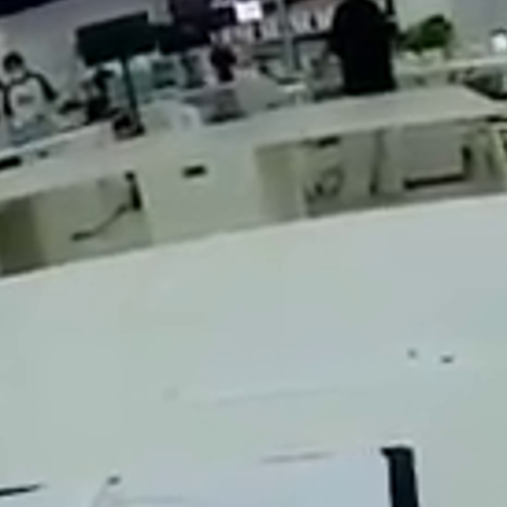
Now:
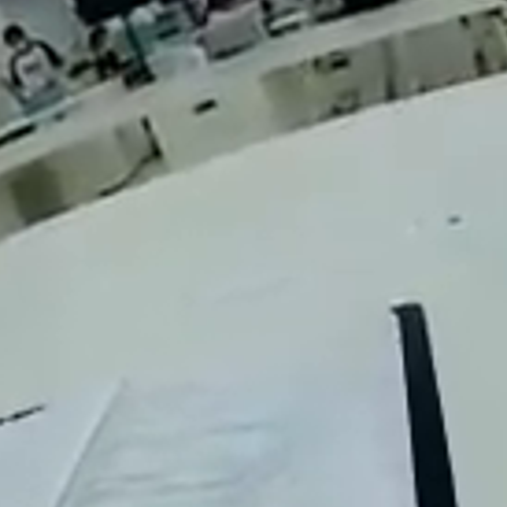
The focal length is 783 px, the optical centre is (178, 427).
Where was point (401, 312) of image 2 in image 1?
[391, 454]
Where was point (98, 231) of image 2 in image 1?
[82, 296]
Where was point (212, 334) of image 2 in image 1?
[197, 439]
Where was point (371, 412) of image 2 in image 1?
out of view
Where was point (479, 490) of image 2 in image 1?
out of view
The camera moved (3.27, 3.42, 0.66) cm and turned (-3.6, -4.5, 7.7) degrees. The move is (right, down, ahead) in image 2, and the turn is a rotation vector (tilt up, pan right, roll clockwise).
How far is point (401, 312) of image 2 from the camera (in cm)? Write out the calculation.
Same point in image 1: (391, 454)
Lens distortion: too large to triangulate
Depth ≈ 46.0 cm
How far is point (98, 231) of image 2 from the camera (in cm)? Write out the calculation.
Same point in image 1: (82, 296)
Lens distortion: too large to triangulate
Depth ≈ 101.7 cm
